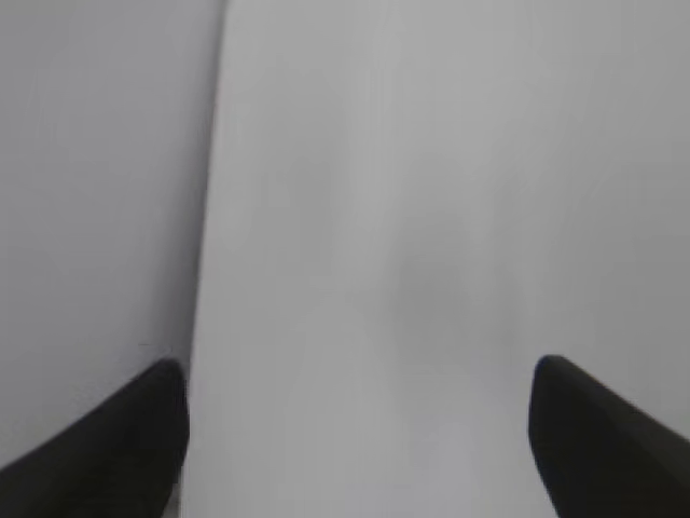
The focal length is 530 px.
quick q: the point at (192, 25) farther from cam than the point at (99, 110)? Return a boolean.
true
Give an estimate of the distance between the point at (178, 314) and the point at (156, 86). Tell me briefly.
Around 141 millimetres.
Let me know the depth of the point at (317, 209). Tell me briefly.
It's about 314 millimetres away.
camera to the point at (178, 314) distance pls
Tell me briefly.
Depth: 328 millimetres.
